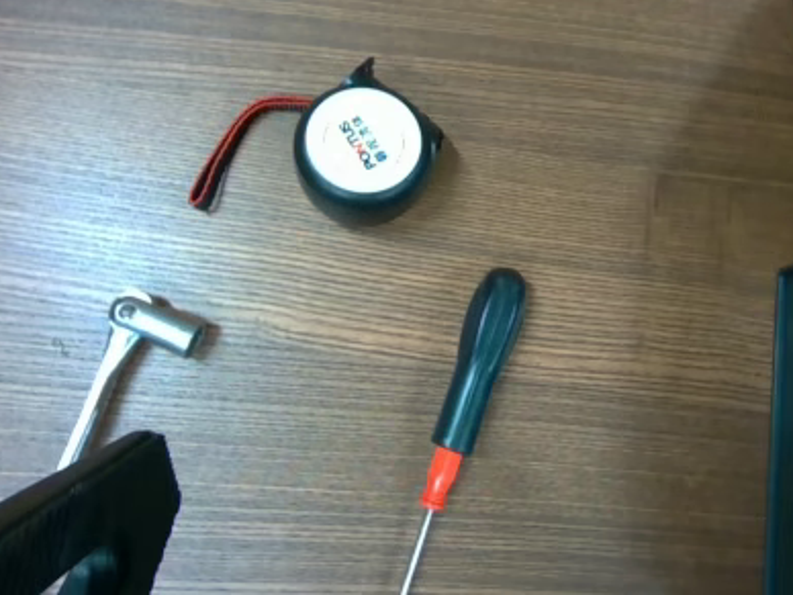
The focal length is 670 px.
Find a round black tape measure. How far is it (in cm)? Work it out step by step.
Location: (366, 142)
Edge pixels: (315, 102), (412, 202)
Size in the image = sqrt((412 - 315)^2 + (202 - 102)^2) = 139 px
Real size: about 5.4 cm
Distance from the camera = focal length * real size / size in the image = 670 * 5.4 / 139 = 26.0 cm
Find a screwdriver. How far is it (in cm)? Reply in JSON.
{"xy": [495, 315], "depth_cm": 26.8}
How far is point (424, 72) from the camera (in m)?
0.306
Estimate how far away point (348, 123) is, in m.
0.257
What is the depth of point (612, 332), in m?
0.293
